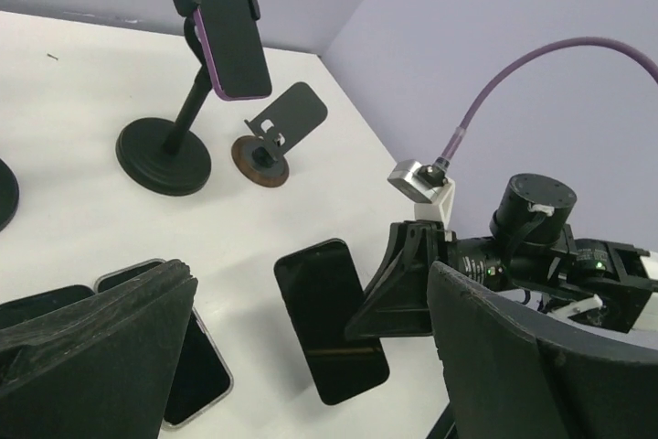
Q: keeping the gripper still, which horizontal direction in the frame should the dark phone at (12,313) go to line up with it?
A: right
Q: Is the dark phone to the right of the black cylindrical motor housing or to the left of it, in the image?
A: left
Q: When the black cylindrical motor housing is moved to the dark phone, is the motion up or down in the image?
A: down
Q: Would the gripper's fingertips be past the dark phone after a 0.85 in push forward? True or false?
A: False.
